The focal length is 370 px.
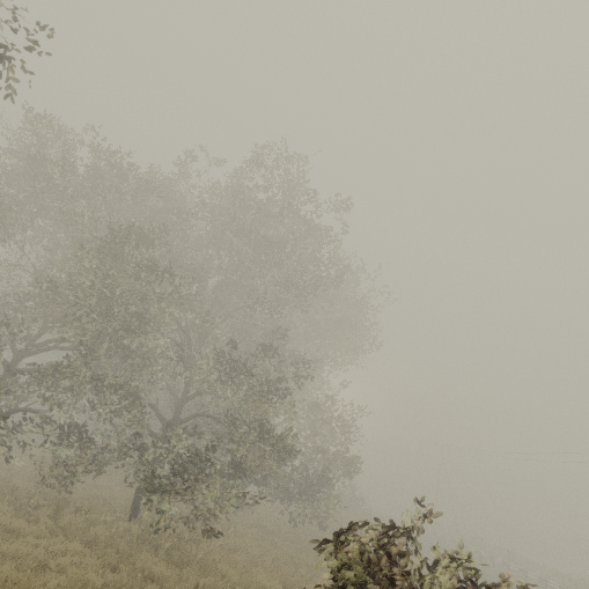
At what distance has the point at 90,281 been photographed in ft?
40.6

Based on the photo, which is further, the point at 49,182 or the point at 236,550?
the point at 236,550

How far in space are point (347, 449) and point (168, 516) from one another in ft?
45.6

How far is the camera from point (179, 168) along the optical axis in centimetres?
1880

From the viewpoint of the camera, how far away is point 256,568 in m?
12.5

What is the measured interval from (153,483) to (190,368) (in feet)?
20.1

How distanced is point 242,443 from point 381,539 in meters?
8.50

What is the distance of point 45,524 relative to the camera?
38.6 ft

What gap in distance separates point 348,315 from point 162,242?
52.8 feet

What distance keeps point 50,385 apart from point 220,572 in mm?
8403

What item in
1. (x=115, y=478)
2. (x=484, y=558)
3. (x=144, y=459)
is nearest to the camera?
(x=144, y=459)

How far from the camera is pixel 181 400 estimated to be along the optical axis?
16.6m

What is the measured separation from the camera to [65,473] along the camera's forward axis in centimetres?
1945

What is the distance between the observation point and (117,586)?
876 centimetres

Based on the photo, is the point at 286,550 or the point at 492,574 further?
the point at 492,574

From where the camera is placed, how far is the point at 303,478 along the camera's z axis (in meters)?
20.4

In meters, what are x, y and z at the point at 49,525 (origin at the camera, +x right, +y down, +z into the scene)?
(-7.86, 7.46, 11.83)

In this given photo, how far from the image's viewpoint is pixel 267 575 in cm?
1201

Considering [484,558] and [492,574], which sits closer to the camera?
[492,574]

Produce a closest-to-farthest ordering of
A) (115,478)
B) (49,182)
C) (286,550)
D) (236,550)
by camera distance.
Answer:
(49,182), (236,550), (286,550), (115,478)

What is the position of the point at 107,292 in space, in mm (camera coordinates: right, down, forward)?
(-6063, -41, 12179)
